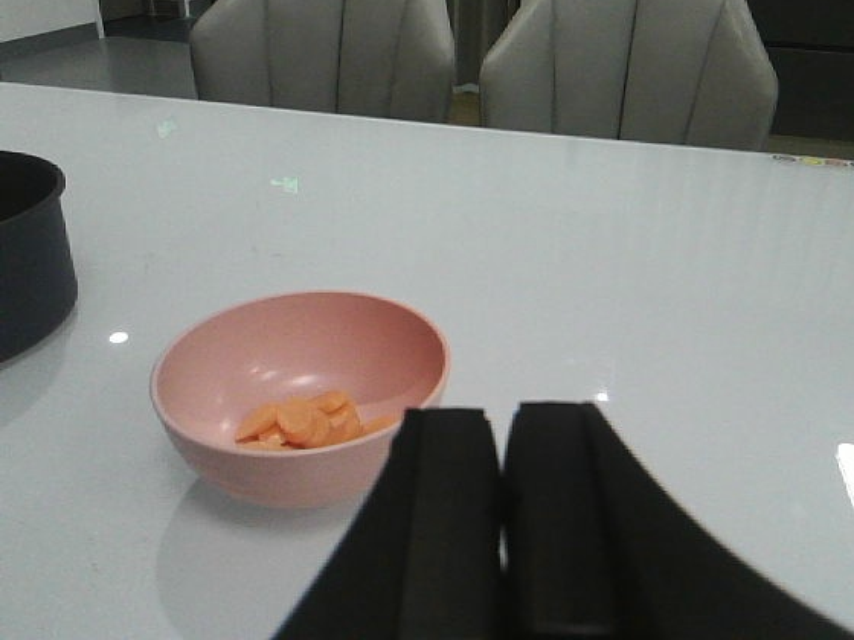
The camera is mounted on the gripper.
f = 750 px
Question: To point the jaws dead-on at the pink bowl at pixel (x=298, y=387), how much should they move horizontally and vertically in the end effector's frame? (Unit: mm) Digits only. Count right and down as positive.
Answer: [-106, 139]

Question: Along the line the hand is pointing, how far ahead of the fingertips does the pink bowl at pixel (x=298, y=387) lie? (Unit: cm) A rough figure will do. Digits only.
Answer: 26

